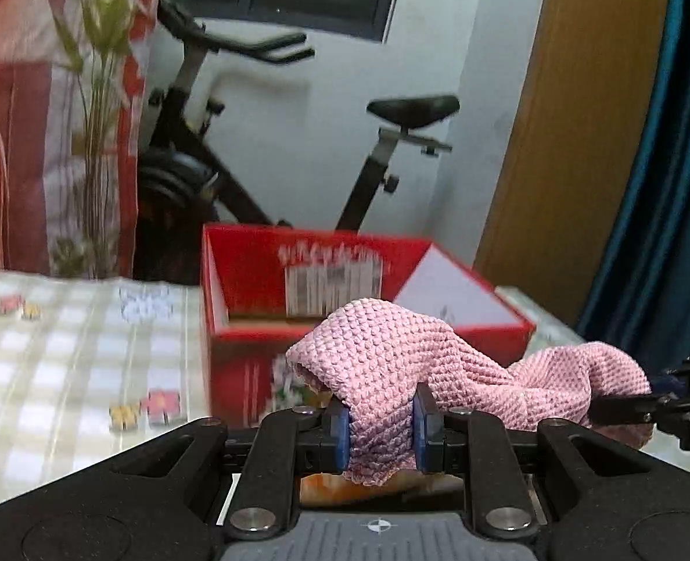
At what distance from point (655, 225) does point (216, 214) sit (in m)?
1.154

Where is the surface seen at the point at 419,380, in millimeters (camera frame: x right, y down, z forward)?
(25, 34, 143)

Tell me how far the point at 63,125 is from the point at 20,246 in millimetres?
234

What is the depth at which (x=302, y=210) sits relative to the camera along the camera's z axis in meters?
1.474

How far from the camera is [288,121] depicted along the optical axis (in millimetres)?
1362

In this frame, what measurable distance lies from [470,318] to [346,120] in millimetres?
1075

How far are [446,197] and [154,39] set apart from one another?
1.040m

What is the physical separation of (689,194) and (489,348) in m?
0.732

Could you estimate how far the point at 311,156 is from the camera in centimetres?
140.9

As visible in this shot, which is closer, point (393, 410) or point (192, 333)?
point (393, 410)

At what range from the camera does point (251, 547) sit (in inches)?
2.11

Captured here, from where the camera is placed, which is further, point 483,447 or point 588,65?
point 588,65

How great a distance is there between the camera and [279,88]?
51.93 inches

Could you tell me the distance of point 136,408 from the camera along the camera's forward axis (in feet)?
1.218

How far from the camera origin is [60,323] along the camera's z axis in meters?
0.457

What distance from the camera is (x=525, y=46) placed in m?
0.832

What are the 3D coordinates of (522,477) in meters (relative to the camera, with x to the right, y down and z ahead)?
(0.032, 0.036, 0.068)

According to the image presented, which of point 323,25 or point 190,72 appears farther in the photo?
point 323,25

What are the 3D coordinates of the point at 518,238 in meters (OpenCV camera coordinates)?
(0.380, -0.094, 0.898)

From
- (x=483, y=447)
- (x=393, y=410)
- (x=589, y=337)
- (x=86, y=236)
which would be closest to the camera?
(x=483, y=447)

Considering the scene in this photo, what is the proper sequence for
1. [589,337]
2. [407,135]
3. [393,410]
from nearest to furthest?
[393,410], [589,337], [407,135]

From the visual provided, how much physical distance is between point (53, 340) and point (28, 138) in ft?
1.225

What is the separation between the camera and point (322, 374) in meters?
0.136
